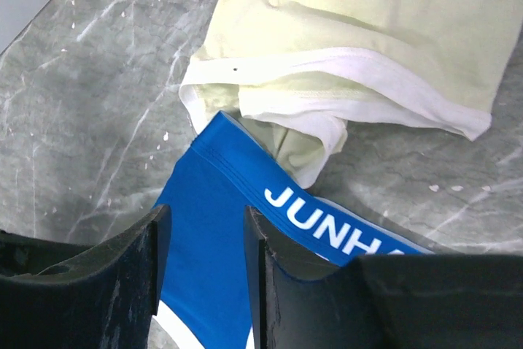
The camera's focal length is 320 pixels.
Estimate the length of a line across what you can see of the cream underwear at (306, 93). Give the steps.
Real size: about 17.4 cm
Opposite edges: (179, 93), (496, 93)
Apparent size = 496 - 179 = 317 px
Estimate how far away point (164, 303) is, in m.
0.266
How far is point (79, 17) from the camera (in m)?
0.234
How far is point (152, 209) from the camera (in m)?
0.141
